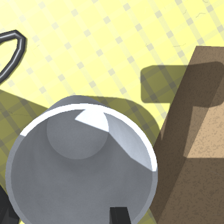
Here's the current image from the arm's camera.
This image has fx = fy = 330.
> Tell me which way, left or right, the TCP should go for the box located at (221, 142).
right
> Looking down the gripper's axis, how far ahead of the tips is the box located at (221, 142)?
approximately 2.8 inches
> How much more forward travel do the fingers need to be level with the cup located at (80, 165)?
approximately 4.7 inches
